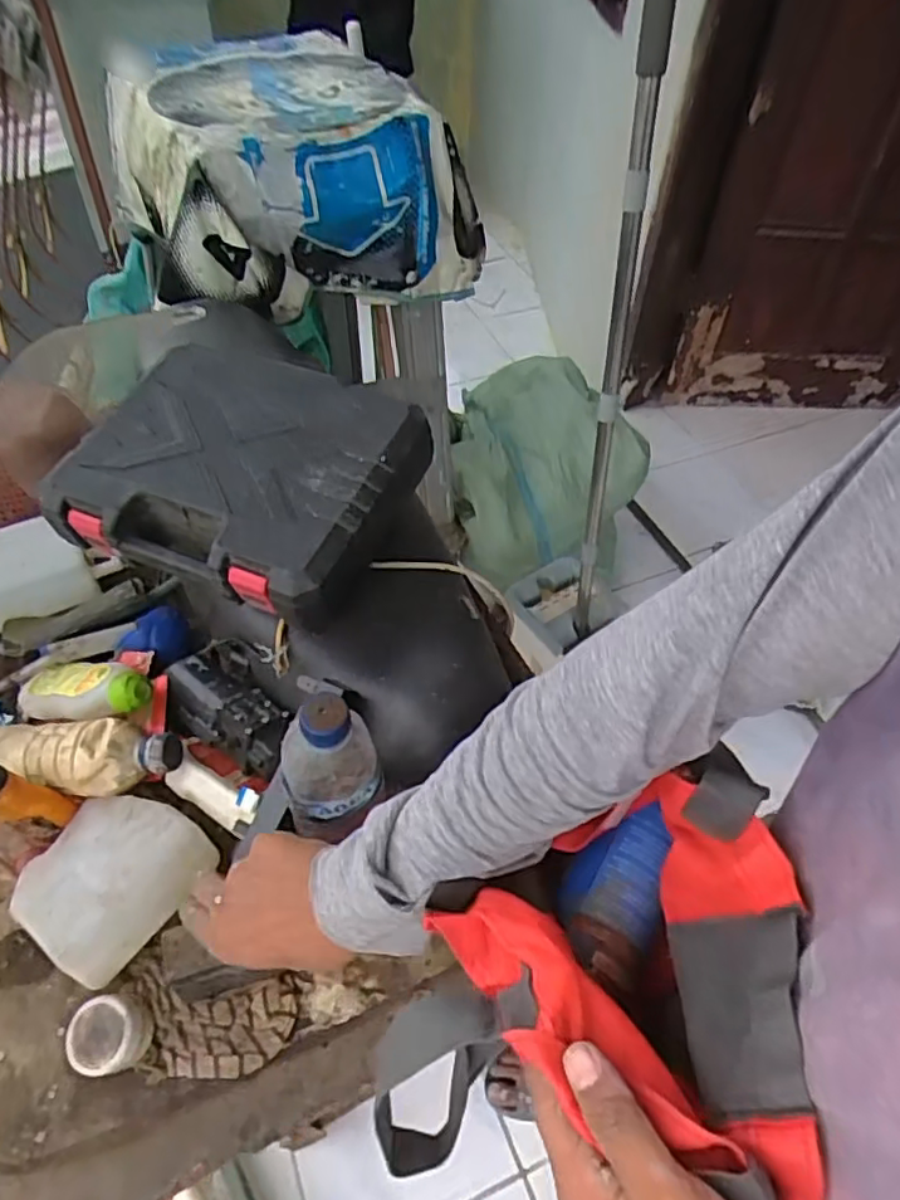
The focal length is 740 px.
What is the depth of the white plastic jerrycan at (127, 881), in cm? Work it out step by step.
Opposite edges: (179, 810), (45, 955)
True size ≈ 15.2 cm
Size in the image = √((179 − 45)² + (955 − 810)²) = 197 px
Distance = focal length × true size ÷ size in the image = 740 × 15.2 ÷ 197 = 57.1 cm
